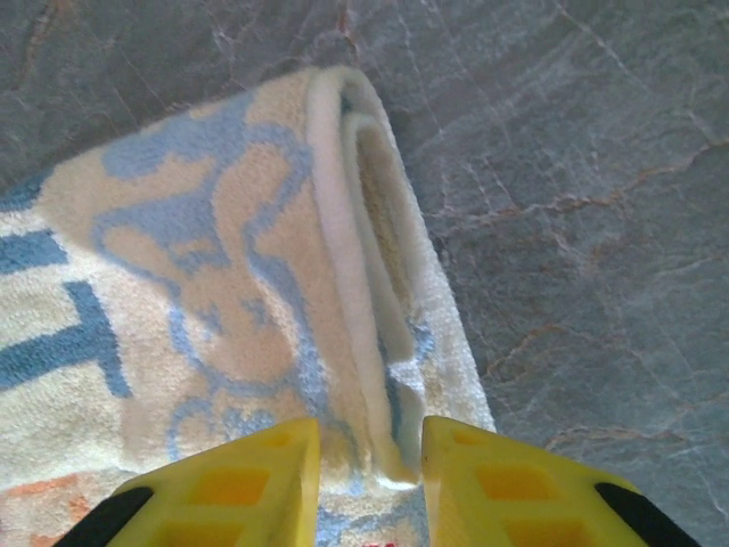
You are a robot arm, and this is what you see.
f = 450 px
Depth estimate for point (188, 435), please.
11.9 cm
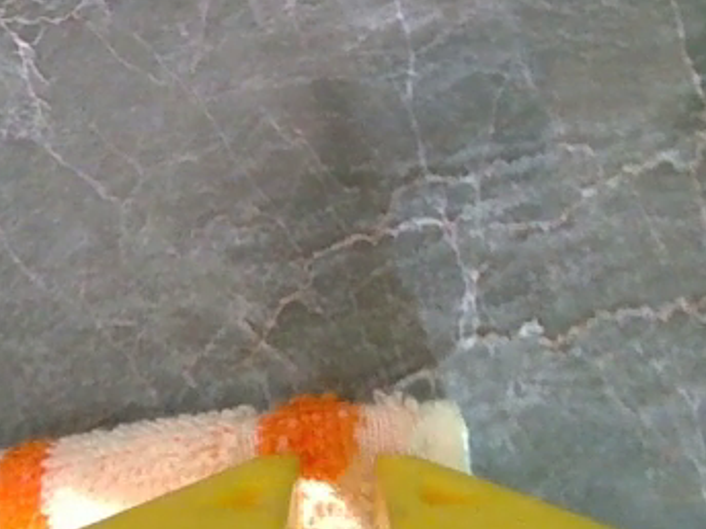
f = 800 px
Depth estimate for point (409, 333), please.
10.0 cm
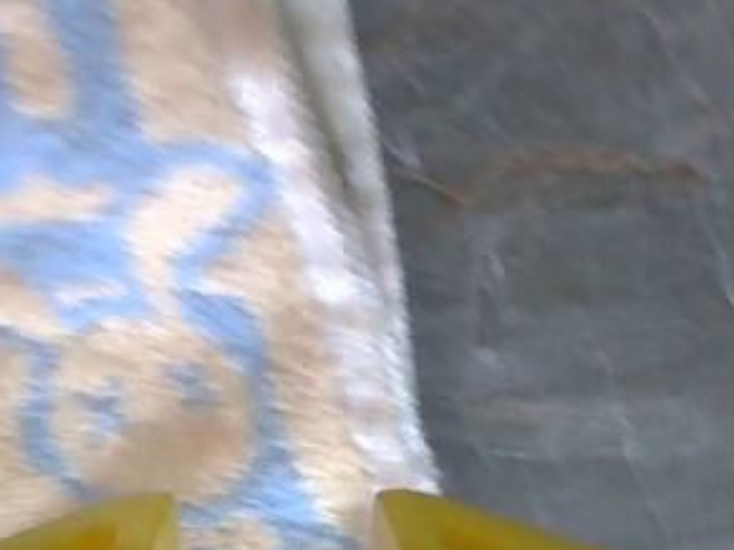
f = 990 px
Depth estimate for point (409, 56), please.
13.4 cm
